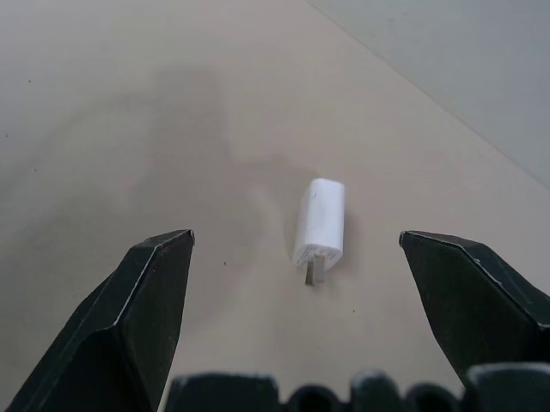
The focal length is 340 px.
**Any idea how wide the charger is in millimetres?**
The breadth of the charger is about 30 millimetres.

**Give the true size of the charger along its longest axis. Report lengths in millimetres.**
Lengthwise, the charger comes in at around 71 millimetres.

